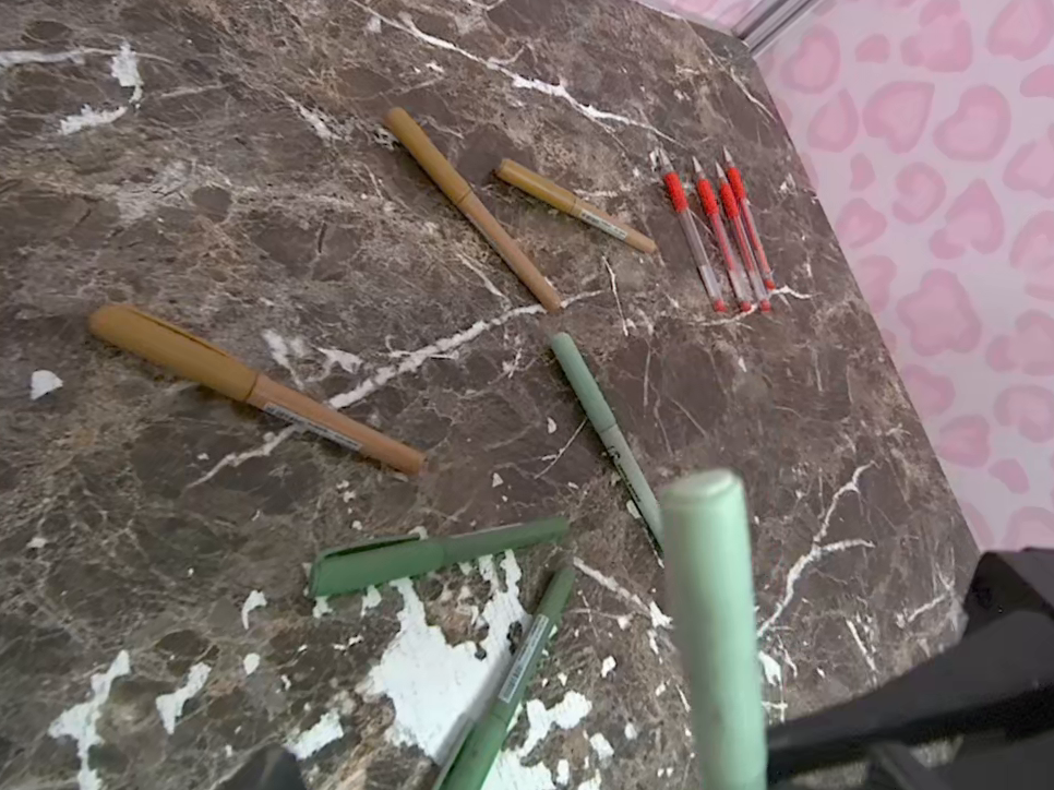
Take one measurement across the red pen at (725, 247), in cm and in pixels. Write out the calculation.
Physical size: about 13.1 cm
Opposite edges: (693, 160), (750, 311)
Apparent size = sqrt((750 - 693)^2 + (311 - 160)^2) = 161 px
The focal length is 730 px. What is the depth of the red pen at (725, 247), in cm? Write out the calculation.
Depth = focal length * physical size / apparent size = 730 * 13.1 / 161 = 59.4 cm
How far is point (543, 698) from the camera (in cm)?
33.8
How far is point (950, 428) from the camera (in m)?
0.807
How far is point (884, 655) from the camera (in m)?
0.549
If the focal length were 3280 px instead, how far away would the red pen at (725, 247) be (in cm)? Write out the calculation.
Depth = focal length * physical size / apparent size = 3280 * 13.1 / 161 = 266.9 cm
